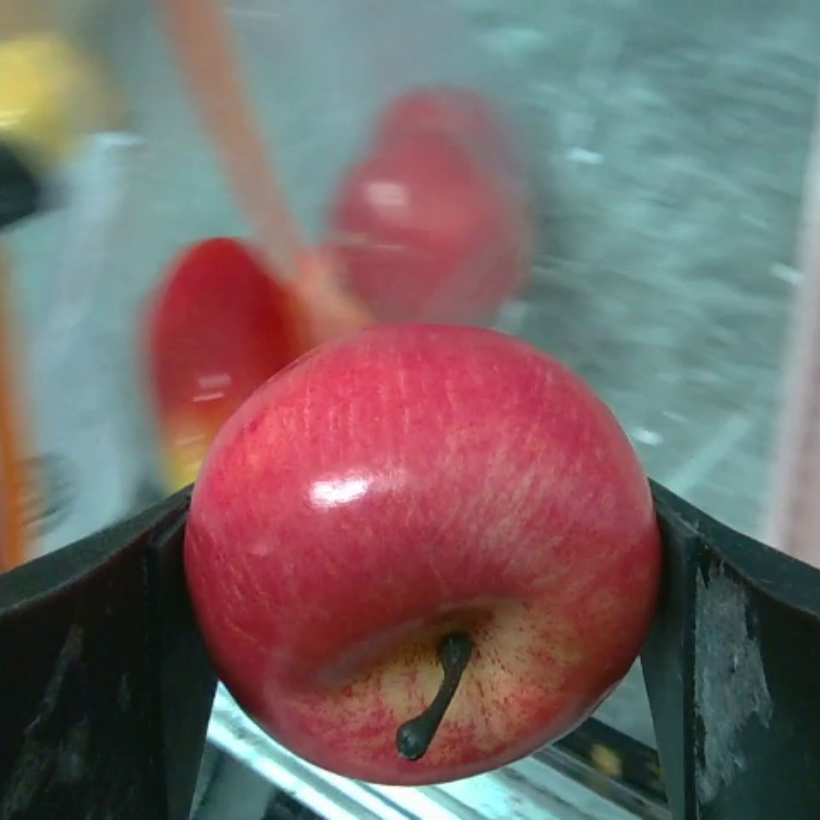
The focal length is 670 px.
Q: What's the distance between the gripper's fingertips and the red apple?
A: 2.3 inches
